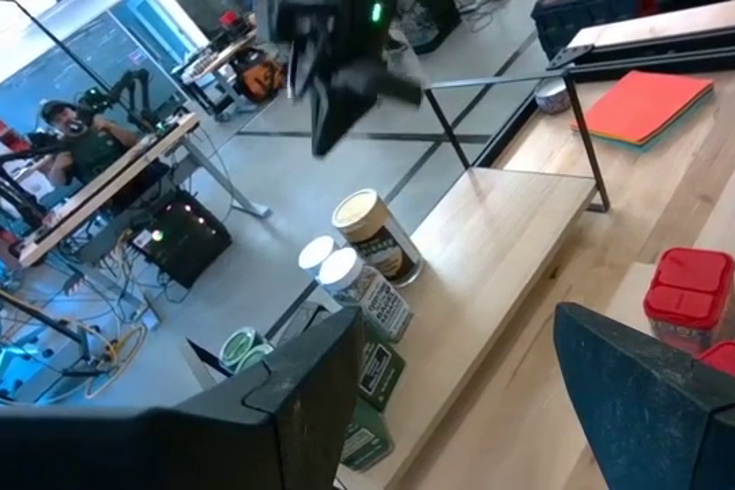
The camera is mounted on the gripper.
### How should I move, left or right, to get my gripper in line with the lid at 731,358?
From what I can see, right.

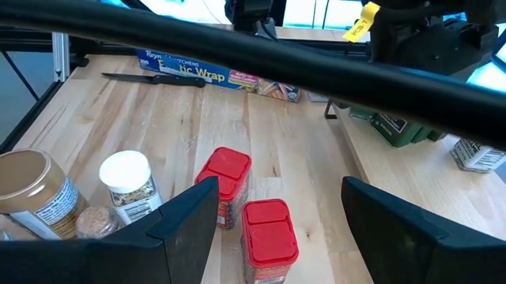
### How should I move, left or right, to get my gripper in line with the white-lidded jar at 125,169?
From what I can see, left.

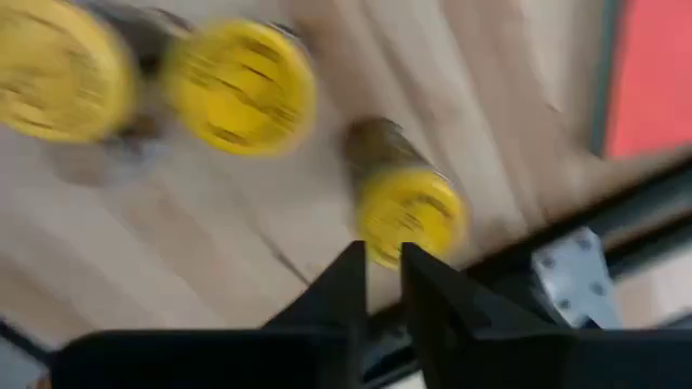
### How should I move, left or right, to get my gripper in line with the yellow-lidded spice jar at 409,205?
From what I can see, right.

